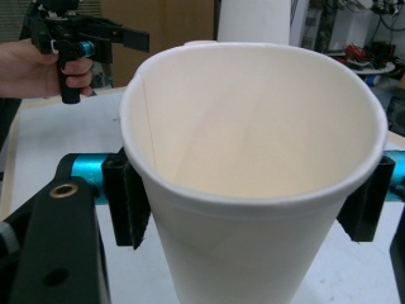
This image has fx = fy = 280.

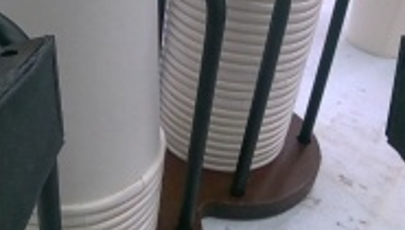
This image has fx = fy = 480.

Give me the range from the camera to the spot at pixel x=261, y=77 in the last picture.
about 0.204 metres

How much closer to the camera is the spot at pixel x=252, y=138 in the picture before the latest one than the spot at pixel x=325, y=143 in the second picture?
0.204 metres

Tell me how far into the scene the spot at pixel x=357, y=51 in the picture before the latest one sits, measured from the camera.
about 2.666 metres

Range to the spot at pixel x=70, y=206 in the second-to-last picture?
about 0.065 metres

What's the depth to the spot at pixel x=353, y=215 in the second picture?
about 0.257 metres

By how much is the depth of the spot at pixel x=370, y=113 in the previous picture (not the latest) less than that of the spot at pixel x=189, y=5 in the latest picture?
0.141 metres

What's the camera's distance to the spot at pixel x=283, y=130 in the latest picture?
about 0.261 metres

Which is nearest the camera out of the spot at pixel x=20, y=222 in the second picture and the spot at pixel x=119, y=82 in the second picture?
the spot at pixel x=20, y=222 in the second picture

